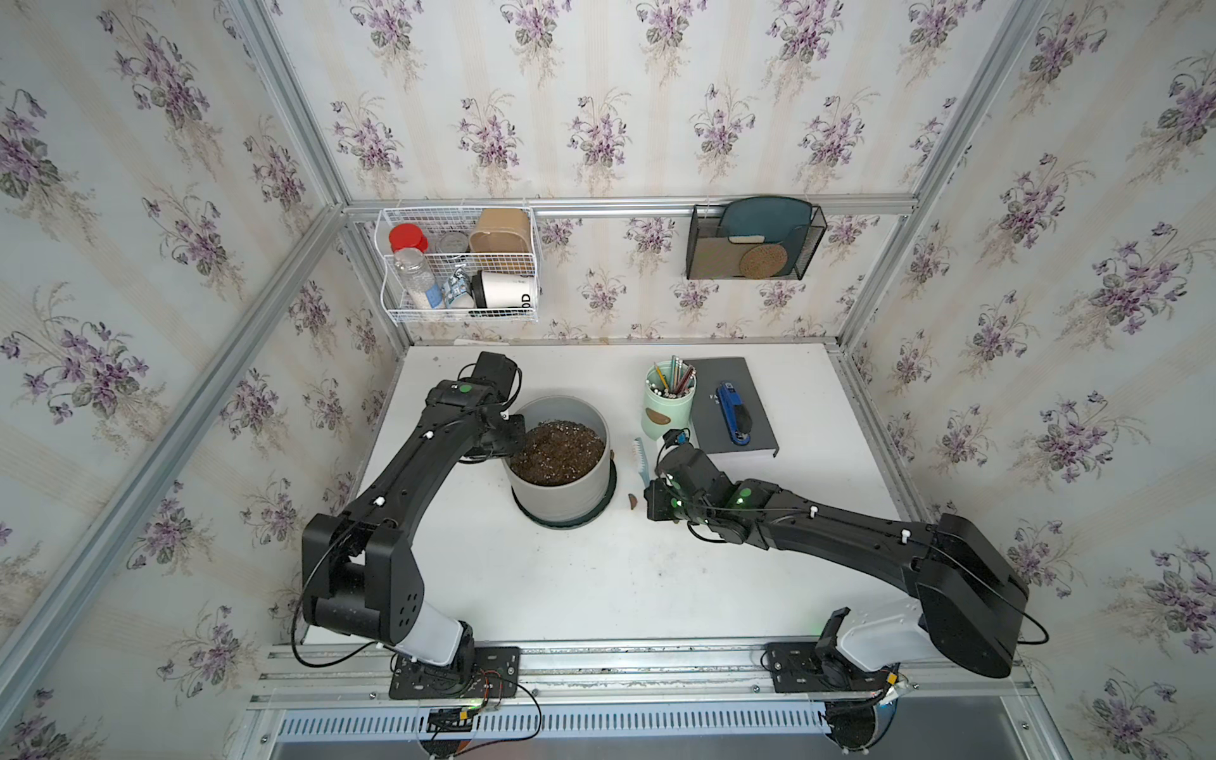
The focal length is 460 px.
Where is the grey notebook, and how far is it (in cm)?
(729, 417), 101.0 cm
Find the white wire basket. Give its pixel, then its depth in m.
(437, 268), 0.958 m
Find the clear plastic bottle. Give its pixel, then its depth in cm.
(415, 274), 87.2 cm
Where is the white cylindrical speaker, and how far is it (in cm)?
(488, 290), 93.2 cm
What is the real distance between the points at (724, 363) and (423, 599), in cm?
86.0
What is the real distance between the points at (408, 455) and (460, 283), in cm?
51.7
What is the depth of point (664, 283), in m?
1.15
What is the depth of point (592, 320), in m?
1.22
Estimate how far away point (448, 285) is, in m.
0.94
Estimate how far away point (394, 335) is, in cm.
121.0
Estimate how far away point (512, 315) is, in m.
0.97
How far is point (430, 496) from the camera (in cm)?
51.2
